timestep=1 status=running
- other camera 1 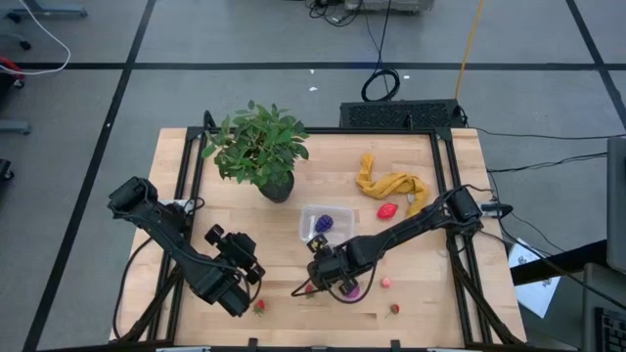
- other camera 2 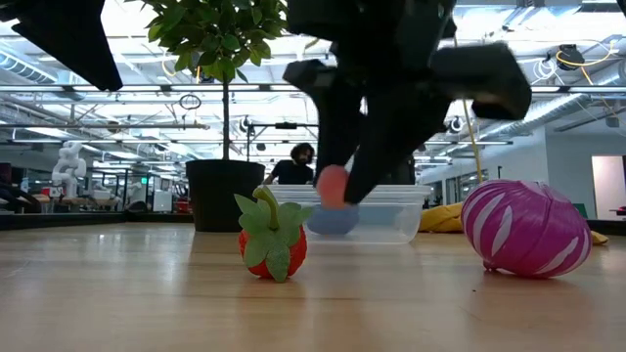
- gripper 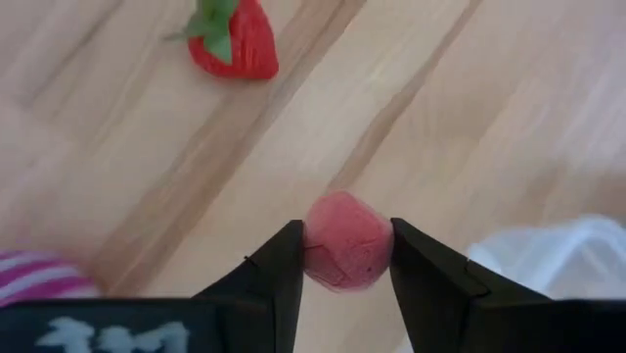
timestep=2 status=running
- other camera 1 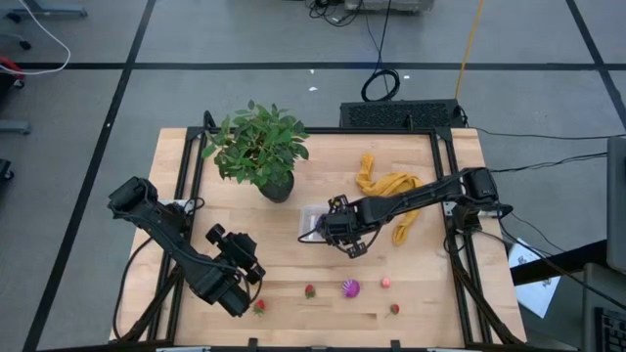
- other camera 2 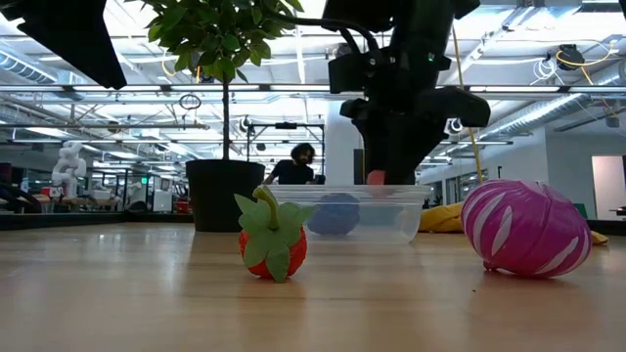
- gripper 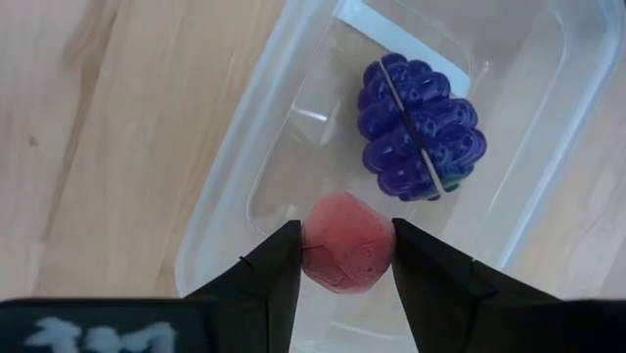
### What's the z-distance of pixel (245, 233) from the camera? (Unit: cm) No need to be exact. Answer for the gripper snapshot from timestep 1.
Approximately 14 centimetres.

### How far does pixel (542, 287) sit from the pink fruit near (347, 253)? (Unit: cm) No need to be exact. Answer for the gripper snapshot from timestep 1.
Approximately 17 centimetres.

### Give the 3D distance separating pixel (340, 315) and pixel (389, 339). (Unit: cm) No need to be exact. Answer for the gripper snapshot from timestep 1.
Approximately 3 centimetres.

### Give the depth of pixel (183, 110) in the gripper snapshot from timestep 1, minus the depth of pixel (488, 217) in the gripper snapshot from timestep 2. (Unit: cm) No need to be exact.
-6 centimetres.

